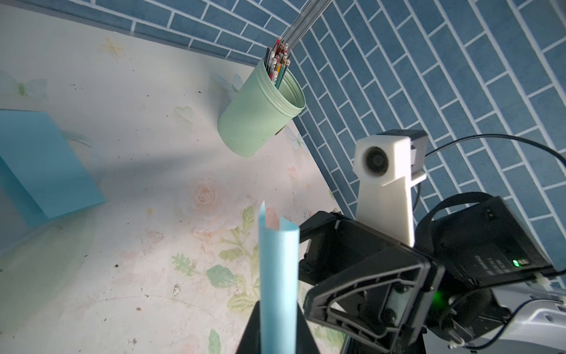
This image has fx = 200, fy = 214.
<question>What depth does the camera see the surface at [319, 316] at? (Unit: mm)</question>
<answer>131 mm</answer>
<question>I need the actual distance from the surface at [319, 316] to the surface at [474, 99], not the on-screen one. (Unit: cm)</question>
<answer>59.1 cm</answer>
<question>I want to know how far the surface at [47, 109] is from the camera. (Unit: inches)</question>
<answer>9.4 in</answer>
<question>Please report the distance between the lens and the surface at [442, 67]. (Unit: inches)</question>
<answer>18.2 in</answer>
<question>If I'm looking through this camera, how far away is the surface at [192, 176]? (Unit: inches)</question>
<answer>13.2 in</answer>
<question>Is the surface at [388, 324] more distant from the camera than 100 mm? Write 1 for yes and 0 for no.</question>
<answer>1</answer>
